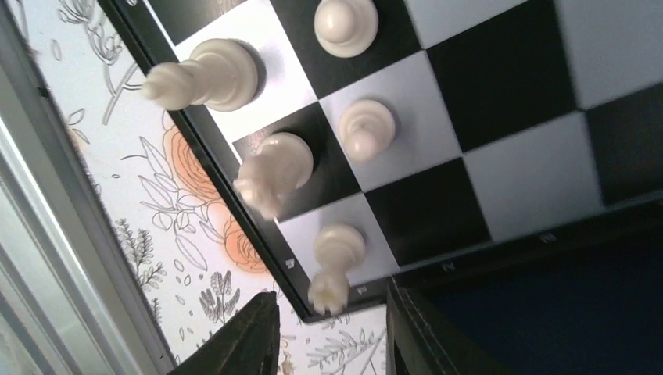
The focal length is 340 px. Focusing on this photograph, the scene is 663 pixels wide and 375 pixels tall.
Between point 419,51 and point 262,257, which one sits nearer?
point 419,51

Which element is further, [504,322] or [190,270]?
[190,270]

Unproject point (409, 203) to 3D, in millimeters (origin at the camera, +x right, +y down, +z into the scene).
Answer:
(24, 4, 107)

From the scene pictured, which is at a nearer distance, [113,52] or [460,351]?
[460,351]

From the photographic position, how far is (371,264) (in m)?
0.119

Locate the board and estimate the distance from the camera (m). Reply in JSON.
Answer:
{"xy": [531, 180], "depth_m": 0.098}

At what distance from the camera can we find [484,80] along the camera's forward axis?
0.089m

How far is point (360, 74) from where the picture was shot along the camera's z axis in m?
0.093

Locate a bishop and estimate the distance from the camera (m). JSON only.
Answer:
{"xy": [203, 79], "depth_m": 0.078}

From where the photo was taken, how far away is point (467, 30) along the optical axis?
8.5cm

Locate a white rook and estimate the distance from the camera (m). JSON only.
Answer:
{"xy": [337, 262], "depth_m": 0.109}

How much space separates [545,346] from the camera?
89 millimetres

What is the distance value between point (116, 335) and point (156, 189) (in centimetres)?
9.7

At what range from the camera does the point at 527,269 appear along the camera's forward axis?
11.0 centimetres

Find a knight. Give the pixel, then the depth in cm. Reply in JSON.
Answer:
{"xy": [273, 169], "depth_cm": 8.6}

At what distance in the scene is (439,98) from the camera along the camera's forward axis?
0.303 ft

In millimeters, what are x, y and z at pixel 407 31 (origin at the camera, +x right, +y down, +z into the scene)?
(19, -41, 87)

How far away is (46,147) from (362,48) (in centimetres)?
14.2

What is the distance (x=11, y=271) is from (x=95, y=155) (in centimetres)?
9.3

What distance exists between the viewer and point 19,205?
0.152 meters

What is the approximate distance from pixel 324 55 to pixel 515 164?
0.063 metres
